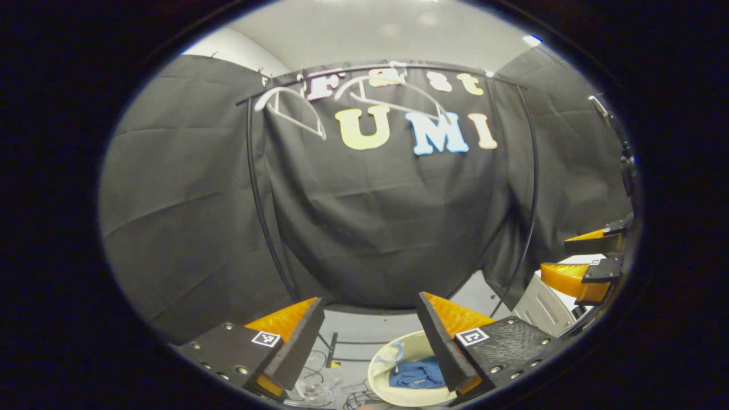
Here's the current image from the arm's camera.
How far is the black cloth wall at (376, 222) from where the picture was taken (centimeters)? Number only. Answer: 98.0
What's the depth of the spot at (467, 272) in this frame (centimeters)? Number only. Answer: 115.6
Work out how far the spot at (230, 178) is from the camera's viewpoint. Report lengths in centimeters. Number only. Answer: 73.5
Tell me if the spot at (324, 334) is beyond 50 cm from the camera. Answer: Yes
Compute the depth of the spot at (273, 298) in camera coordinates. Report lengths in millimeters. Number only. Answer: 845
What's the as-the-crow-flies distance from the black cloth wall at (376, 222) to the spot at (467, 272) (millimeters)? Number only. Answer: 887
